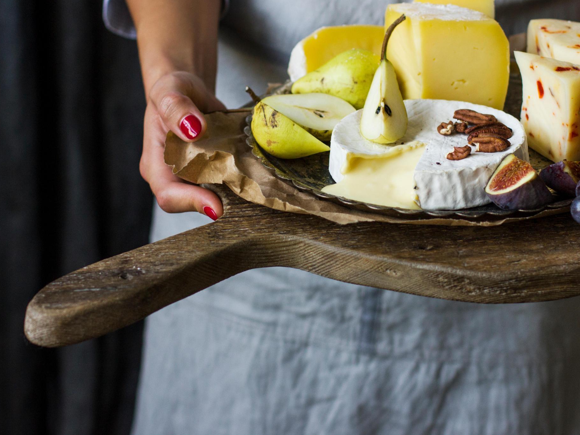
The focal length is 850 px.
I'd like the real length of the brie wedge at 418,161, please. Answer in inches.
About 5.0 in, I think.
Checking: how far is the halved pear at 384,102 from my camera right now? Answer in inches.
Roughly 21.8 in from the viewpoint.
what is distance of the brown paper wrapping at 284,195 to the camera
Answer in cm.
About 51.7 cm.
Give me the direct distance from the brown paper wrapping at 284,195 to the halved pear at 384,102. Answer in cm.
They're about 9.4 cm apart.
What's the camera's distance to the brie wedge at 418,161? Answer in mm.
It's roughly 543 mm from the lens.
